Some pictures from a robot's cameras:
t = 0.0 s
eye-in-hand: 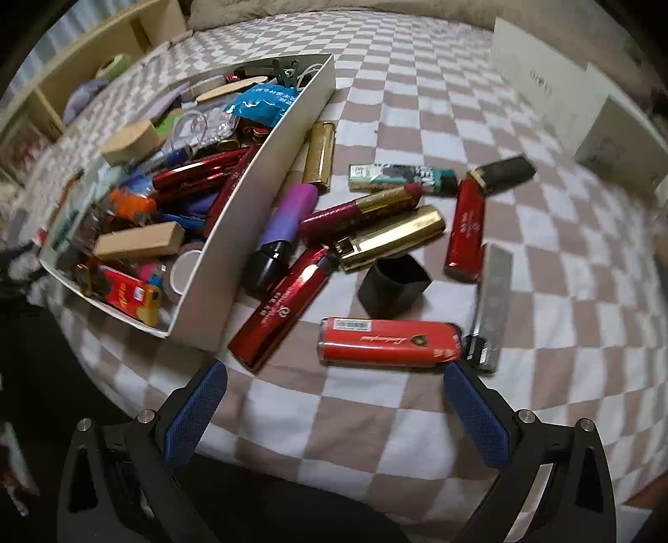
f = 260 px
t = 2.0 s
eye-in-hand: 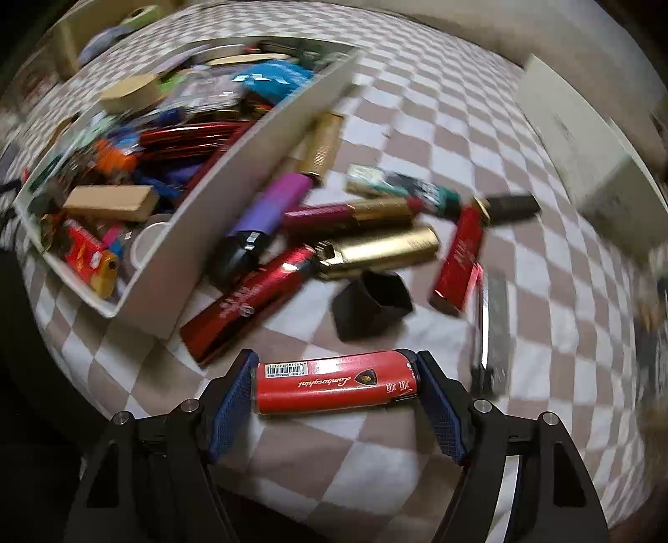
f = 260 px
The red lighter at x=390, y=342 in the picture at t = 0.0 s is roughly 2.3 centimetres across.
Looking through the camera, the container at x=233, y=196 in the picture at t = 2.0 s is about 12.5 centimetres away.
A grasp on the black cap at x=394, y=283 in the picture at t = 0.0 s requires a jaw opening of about 3.8 centimetres.
